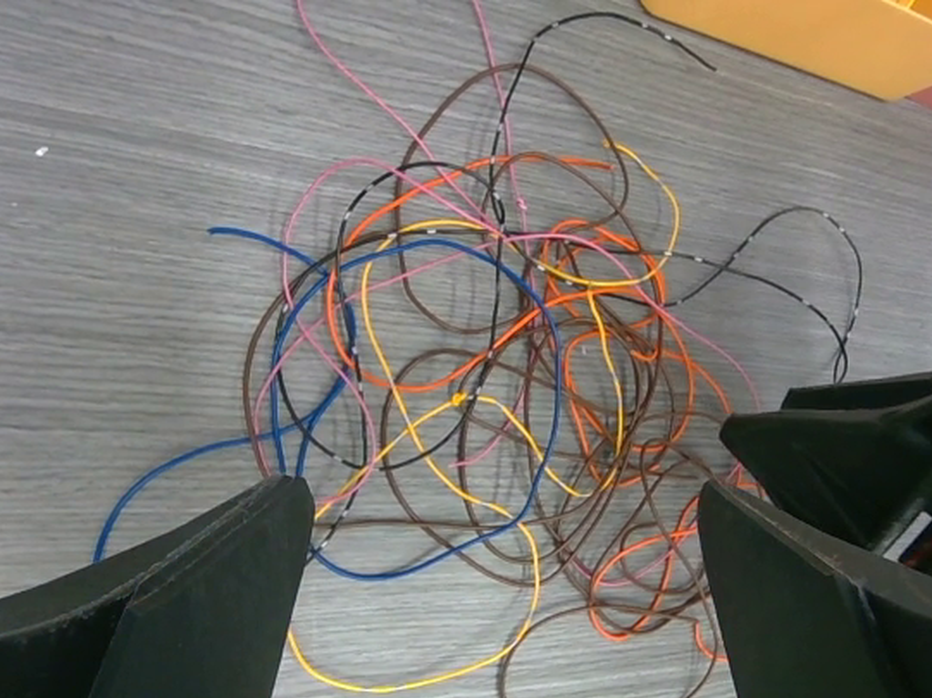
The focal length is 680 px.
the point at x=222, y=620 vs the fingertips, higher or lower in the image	lower
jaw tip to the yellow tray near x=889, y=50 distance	31.1 centimeters
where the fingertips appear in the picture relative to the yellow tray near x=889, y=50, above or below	below
